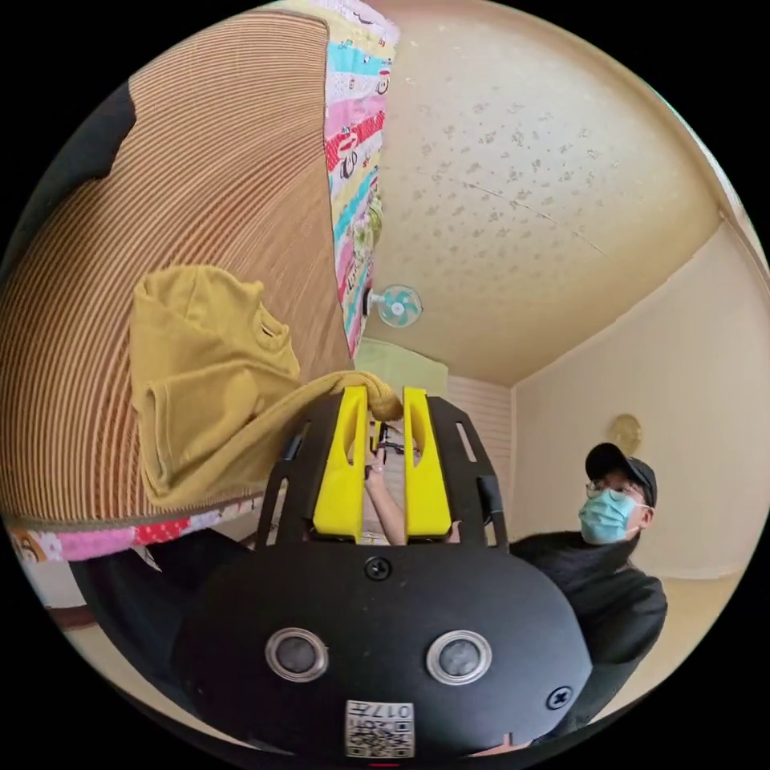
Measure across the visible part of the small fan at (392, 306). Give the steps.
Real span ≈ 35.7 cm
Edge pixels: (389, 287), (396, 327)
Span in the image = √((396 - 389)² + (327 - 287)²) = 41 px
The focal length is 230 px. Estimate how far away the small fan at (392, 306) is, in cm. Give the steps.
Distance = focal length · real span / span in the image = 230 · 35.7 / 41 = 200.3 cm
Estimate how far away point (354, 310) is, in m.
1.543
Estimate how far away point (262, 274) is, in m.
0.412
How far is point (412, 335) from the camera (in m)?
2.653
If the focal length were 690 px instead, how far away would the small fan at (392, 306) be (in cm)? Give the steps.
Distance = focal length · real span / span in the image = 690 · 35.7 / 41 = 600.8 cm
